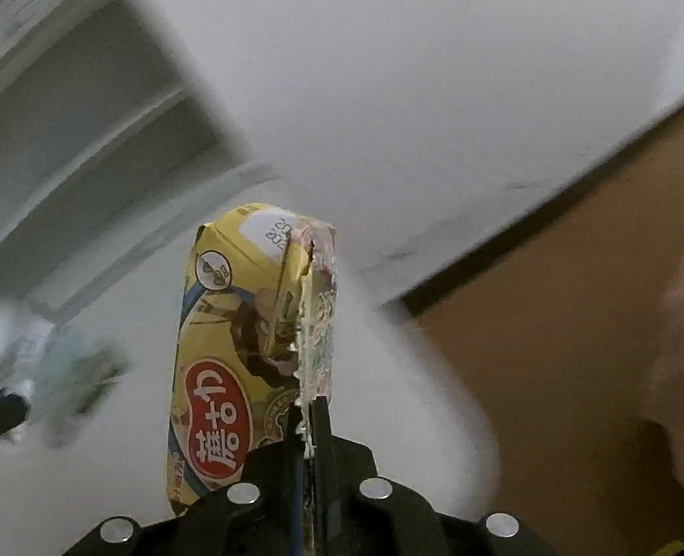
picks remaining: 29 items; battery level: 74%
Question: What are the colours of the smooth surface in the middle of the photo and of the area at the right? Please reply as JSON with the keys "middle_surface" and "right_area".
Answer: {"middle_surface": "white", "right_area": "brown"}

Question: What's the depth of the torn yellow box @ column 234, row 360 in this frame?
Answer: Its depth is about 123 mm.

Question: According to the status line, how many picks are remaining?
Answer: There are 29 items remaining to be picked.

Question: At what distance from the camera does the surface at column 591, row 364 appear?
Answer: Around 763 mm.

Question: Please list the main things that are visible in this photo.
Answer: Yellow printed box, black gripper, white surface, blurry greenish item, brown floor area

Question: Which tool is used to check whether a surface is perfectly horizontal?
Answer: A spirit level

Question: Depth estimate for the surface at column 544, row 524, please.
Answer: 586 mm from the camera.

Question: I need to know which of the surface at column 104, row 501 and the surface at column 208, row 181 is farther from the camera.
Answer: The surface at column 208, row 181 sits farther back.

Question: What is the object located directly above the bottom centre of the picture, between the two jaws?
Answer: It is a yellow printed box with a red oval label bearing white characters.

